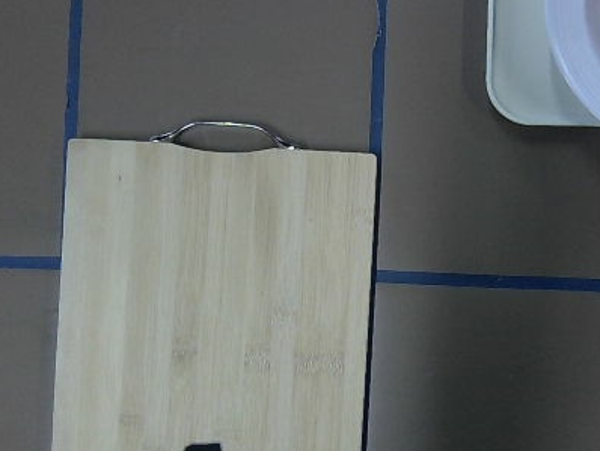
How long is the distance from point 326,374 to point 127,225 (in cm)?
19.7

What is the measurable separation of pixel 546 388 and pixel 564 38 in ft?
0.88

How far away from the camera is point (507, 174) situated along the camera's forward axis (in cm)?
53.1

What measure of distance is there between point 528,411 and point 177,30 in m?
0.41

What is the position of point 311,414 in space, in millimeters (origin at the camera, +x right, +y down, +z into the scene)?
(9, 148, 548)

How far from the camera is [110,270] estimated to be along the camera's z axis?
1.864 feet

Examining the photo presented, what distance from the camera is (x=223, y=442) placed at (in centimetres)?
55.7

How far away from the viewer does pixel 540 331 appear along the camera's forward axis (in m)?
0.53

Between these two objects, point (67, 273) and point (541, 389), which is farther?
point (67, 273)

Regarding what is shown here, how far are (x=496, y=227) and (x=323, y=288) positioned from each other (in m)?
0.14

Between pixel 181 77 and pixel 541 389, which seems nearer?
pixel 541 389

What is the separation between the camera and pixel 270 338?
551 millimetres

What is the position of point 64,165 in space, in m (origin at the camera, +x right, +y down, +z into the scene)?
(-0.188, -0.048, 0.577)

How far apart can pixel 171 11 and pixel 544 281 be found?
0.36 meters

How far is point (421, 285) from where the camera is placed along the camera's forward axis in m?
0.54

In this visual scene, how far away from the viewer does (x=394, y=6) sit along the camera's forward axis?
1.777 feet

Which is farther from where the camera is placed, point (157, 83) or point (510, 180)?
point (157, 83)

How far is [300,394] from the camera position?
54.9 cm

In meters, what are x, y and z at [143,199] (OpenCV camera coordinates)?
(-0.123, -0.020, 0.564)

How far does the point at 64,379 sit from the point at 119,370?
4.7 centimetres

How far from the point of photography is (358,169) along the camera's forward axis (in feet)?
1.77
